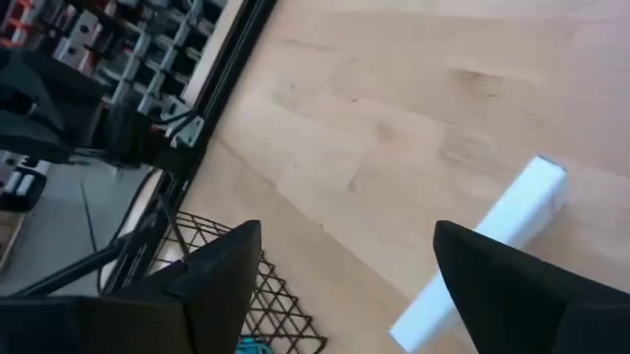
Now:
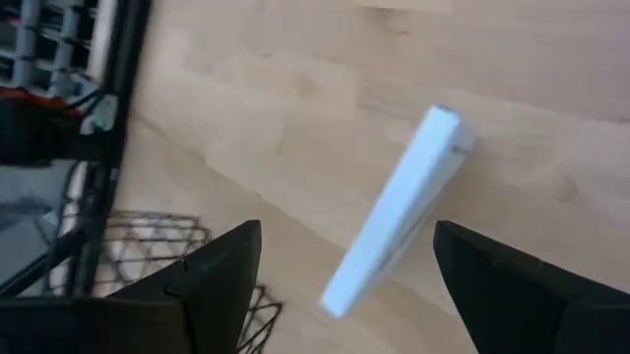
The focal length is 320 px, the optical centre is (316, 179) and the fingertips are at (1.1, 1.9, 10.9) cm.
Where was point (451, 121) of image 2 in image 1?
[555, 172]
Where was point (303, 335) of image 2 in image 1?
out of view
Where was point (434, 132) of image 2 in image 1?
[536, 180]
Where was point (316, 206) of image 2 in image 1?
[382, 247]
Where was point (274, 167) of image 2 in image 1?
[343, 203]
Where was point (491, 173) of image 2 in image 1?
[577, 240]
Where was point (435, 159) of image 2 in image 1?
[531, 208]
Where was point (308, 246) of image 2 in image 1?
[367, 285]
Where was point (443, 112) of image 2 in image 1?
[546, 164]
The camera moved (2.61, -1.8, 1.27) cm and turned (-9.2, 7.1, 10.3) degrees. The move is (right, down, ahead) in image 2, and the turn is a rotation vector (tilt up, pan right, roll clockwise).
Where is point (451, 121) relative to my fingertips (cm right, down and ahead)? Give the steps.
In image 1: (555, 172)
Lens distortion: small
Without the rotation = (555, 172) rotated by (9.2, -7.1, -10.3) degrees = (494, 85)
Shift in x = 494 − 451 = 43 px
Pixels from centre = 494 − 316 = 178 px
Depth = (focal length × move right − pixels from centre × move ahead) ÷ shift = (320 × 2.61 − 178 × 1.27) ÷ 43 = (835.2 − 226.06) ÷ 43 = 609.14 ÷ 43 = 14.2 cm
Right of the camera = (x − centre x) × depth ÷ focal length = (451 − 316) × 14.2 ÷ 320 = 6.0 cm
Down from the camera = (y − centre y) × depth ÷ focal length = (121 − 179) × 14.2 ÷ 320 = -2.6 cm
Offset = (right, down, depth) − fingertips = (6.0, -2.6, 14.2) − (1.1, 1.9, 10.9) = (4.9, -4.5, 3.3) cm
Would closing now pinch that exact spot? no
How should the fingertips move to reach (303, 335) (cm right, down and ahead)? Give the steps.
In image 1: out of view, so can't triangulate
Depth ≈ 27.7 cm
Right of the camera ≈ -1.1 cm
Down from the camera ≈ 13.7 cm
Offset = (right, down, depth) − fingertips = (-1.1, 13.7, 27.7) − (1.1, 1.9, 10.9) = (-2.2, 11.8, 16.8) cm
Would closing now pinch that exact spot? no
